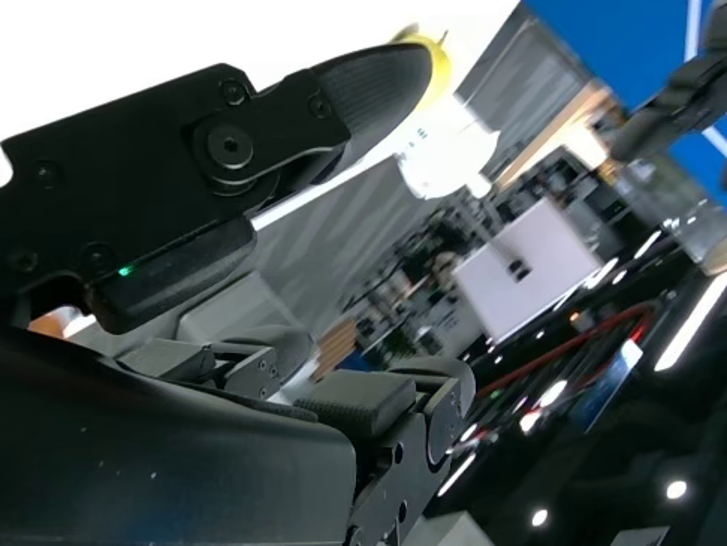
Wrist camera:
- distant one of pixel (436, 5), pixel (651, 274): Pixel (651, 274).
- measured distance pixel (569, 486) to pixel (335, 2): 3.8 m.
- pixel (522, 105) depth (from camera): 3.0 m.
